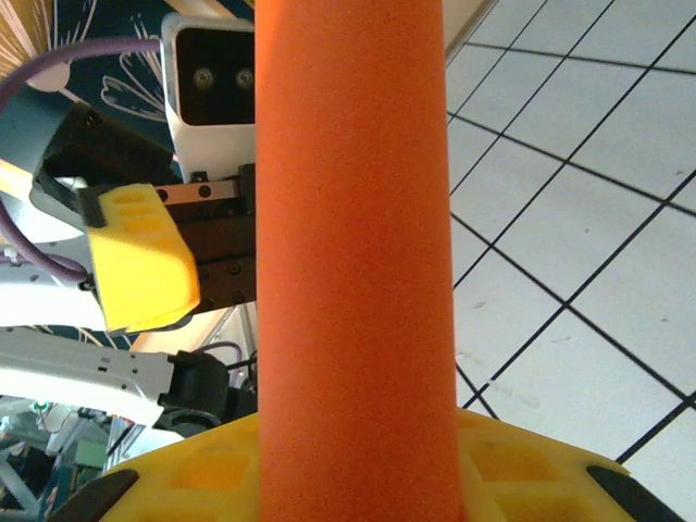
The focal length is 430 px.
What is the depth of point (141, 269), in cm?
13.0
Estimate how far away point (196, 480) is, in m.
0.07
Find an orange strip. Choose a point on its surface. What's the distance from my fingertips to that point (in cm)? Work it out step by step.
Where the fingertips would meet: at (357, 424), depth ≈ 9.3 cm
Orange strip: at (359, 430), depth ≈ 5.0 cm
Ahead = object depth - fingertip depth = 5.0 - 9.3 = -4.3 cm
Right of the fingertips ≈ -0.1 cm
Down from the fingertips ≈ -1.5 cm
Straight-line distance = √(ahead² + right² + down²) = √((-4.3)² + (-0.1)² + (-1.5)²) = 4.6 cm
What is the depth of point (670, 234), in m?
0.30
